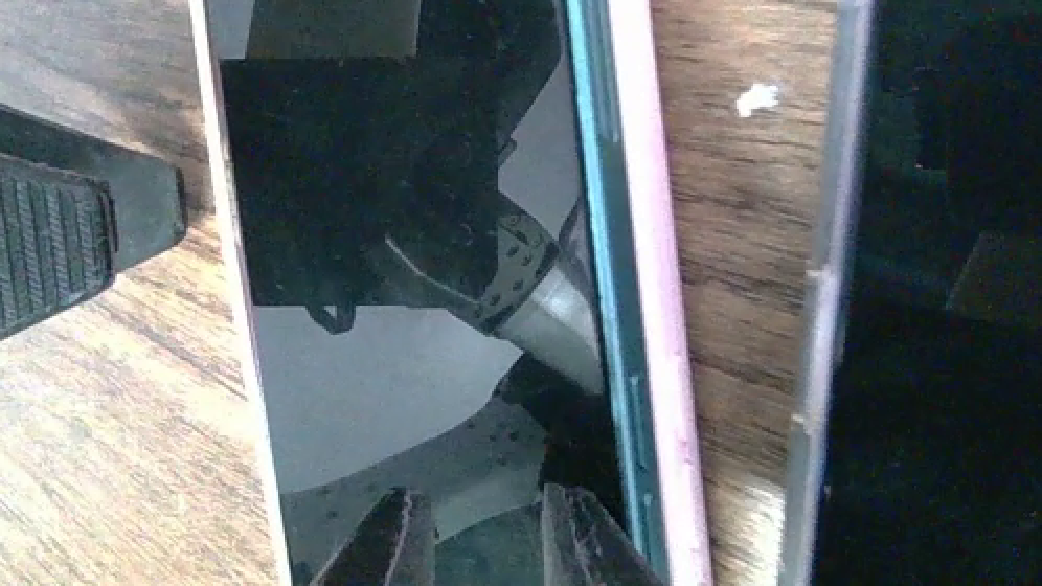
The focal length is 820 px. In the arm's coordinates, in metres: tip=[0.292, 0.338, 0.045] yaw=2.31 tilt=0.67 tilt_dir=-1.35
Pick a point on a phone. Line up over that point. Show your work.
Phone: pixel (423, 34)
Going straight down, the gripper lands at: (562, 484)
Error right in the picture ≈ -0.021 m
Error up in the picture ≈ 0.060 m
Picture right, in the arm's axes = (cos(yaw), sin(yaw)) = (cos(2.31), sin(2.31)) = (-0.674, 0.739)
Picture up, in the arm's axes = (-sin(yaw), cos(yaw)) = (-0.739, -0.674)
Move = error right × picture right + error up × picture up = -0.021 × (-0.674, 0.739) + 0.060 × (-0.739, -0.674) = (-0.030, -0.056) m
New position = tip + move = (0.292, 0.338) + (-0.030, -0.056) = (0.262, 0.282) m
Distance to move = √((-0.030)² + (-0.056)²) = 0.064 m
Lined up before the move (within 0.02 m)? 0.064 ≥ 0.02, so no
